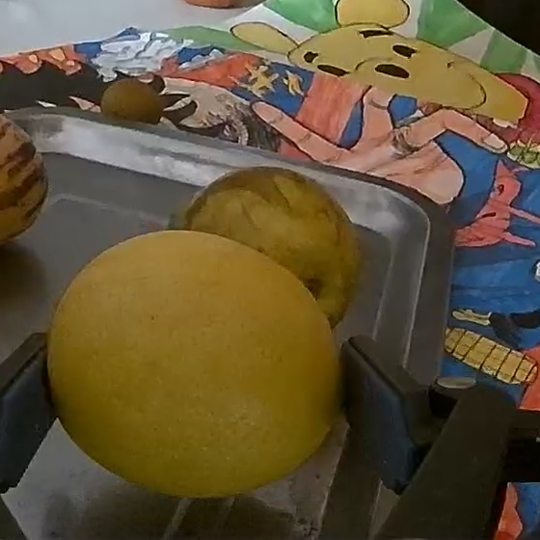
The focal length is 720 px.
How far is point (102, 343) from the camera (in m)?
0.12
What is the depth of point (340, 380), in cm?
12.4
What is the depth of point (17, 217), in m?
0.23
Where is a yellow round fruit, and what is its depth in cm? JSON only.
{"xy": [189, 361], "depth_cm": 11.4}
